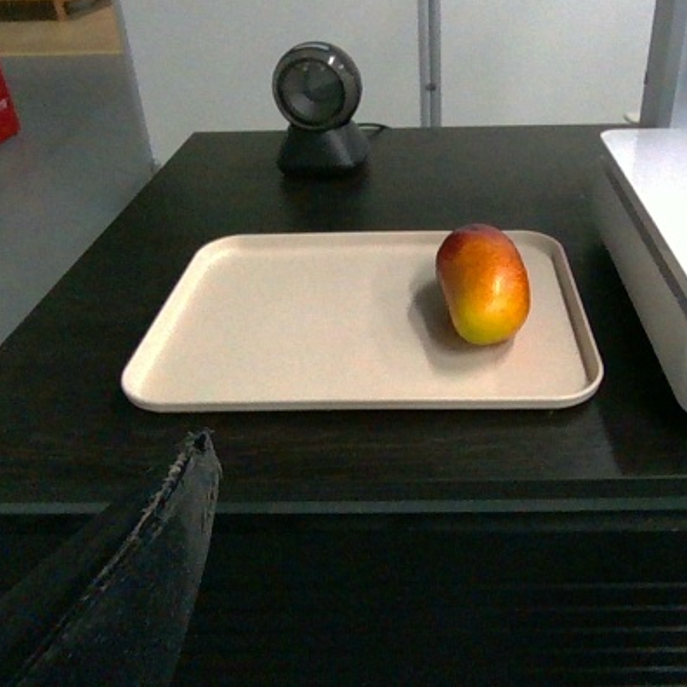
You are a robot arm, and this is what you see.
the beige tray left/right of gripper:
Left
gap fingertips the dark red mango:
35.7 cm
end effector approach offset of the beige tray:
33.6 cm
